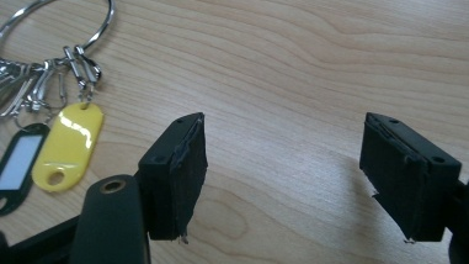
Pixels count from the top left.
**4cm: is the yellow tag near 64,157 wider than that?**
No.

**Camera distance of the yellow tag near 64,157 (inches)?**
~5.1in.

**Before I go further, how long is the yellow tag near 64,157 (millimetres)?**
~46mm.

